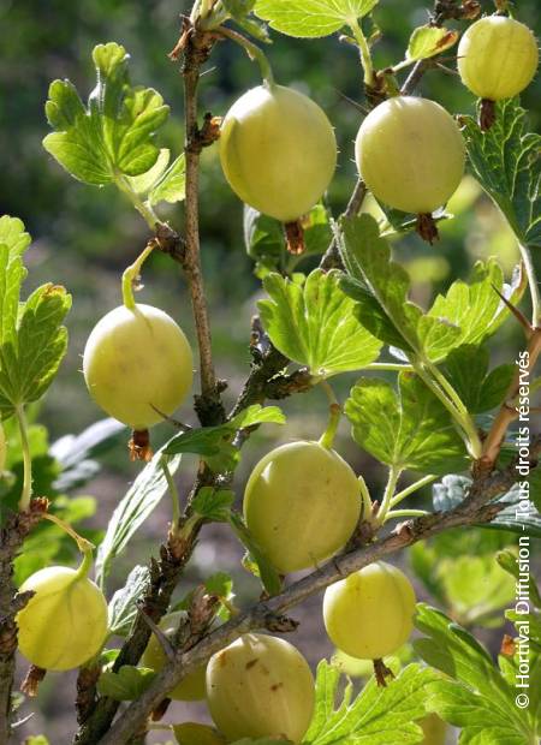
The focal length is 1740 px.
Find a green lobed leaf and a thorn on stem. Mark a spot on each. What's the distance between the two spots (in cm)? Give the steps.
Green lobed leaf: pixel (408, 316), depth ≈ 28.1 cm
Thorn on stem: pixel (516, 313), depth ≈ 28.8 cm
Offset across the image ≈ 1.9 cm
Depth offset = 28.8 − 28.1 = 0.7 cm
Distance = √(offset across the image² + depth offset²) = √(1.9² + 0.7²) = 2.0 cm
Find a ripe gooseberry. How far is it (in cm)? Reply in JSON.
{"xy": [278, 152], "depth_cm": 28.3}
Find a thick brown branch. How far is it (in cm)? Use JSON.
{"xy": [190, 255], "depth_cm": 29.7}
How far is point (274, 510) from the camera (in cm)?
28.8
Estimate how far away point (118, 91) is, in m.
0.29
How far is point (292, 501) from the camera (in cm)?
28.7
